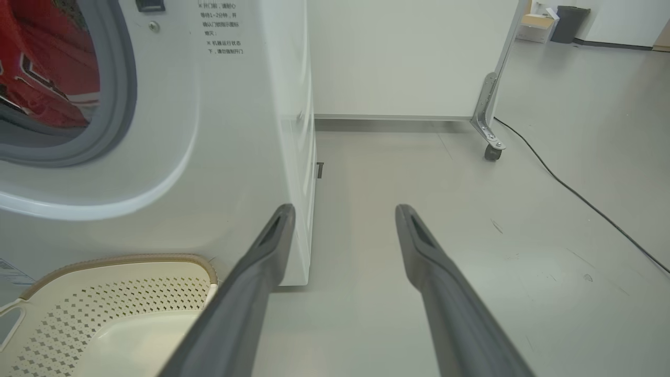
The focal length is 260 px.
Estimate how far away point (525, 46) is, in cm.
195.9
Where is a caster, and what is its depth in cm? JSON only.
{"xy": [492, 153], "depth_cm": 77.3}
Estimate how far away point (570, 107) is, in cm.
108.1
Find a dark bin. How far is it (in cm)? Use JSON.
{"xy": [573, 14], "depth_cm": 212.7}
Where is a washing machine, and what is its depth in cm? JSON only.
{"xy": [166, 179], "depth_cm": 29.2}
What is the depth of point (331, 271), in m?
0.491
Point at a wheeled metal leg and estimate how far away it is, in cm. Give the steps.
Position in the image: (480, 118)
Edge pixels: (482, 86), (490, 160)
Span in pixels = sqrt((490 - 482)**2 + (160 - 86)**2) = 74 px
Real span ~ 23.9 cm
Distance from the camera = focal length * real span / span in pixels = 260 * 23.9 / 74 = 84.0 cm
